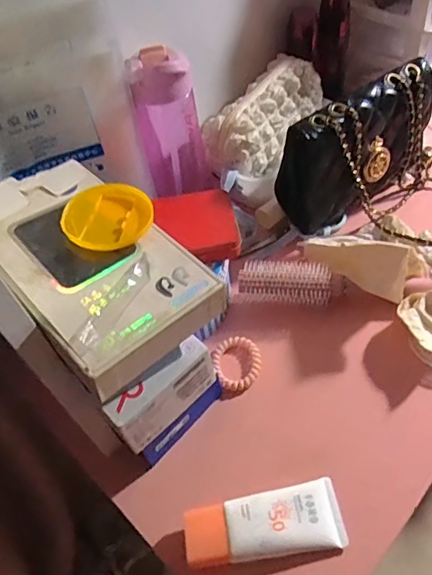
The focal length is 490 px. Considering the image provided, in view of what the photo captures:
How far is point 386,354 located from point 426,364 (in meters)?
0.04

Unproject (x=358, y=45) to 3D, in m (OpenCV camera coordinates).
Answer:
(0.207, -0.352, 0.678)

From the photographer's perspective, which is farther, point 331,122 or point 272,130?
point 272,130

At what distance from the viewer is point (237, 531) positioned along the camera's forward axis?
0.41 meters

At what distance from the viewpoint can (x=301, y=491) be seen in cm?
42.4

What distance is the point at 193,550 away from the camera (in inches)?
15.80

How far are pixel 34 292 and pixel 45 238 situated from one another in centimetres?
5.5

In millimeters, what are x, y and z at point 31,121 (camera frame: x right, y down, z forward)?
(-168, -151, 446)

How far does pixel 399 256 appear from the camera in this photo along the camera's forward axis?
18.87 inches

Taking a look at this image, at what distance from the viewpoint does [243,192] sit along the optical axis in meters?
0.62

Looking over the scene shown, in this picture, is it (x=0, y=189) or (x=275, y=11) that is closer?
(x=0, y=189)

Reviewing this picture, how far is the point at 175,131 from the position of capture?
564mm

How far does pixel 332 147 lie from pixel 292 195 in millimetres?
82

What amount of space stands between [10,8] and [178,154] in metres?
0.23

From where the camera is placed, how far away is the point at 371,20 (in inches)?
25.48

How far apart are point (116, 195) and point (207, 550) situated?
28.7cm

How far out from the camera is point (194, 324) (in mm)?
336

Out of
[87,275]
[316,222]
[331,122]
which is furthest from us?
[316,222]

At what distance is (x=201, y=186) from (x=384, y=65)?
0.35 meters

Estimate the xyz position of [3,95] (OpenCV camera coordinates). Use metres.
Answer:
(-0.182, -0.165, 0.419)

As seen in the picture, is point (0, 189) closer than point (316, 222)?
Yes

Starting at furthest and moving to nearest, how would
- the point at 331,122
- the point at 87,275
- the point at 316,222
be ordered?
the point at 316,222 → the point at 331,122 → the point at 87,275

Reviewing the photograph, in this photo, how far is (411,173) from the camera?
634 millimetres
